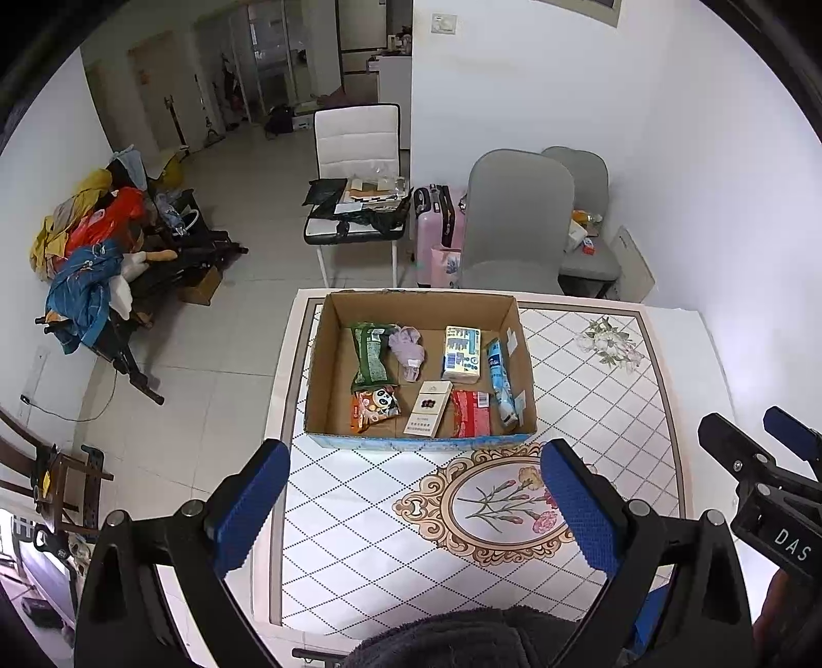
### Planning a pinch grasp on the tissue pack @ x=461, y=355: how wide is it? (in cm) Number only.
6.5

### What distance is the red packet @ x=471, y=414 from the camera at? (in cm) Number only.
49.8

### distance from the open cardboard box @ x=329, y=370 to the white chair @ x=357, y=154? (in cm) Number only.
119.1

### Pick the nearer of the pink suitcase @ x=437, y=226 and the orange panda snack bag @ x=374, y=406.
orange panda snack bag

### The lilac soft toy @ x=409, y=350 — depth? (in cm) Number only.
55.3

